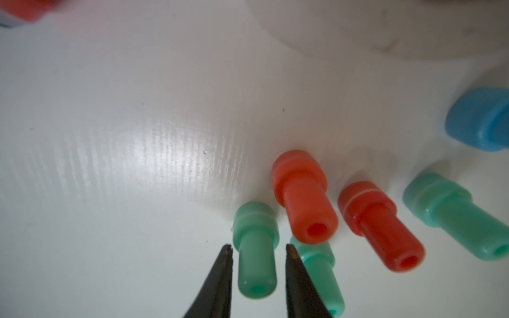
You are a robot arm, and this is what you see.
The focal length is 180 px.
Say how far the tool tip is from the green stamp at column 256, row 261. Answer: 0.5 inches in a straight line.
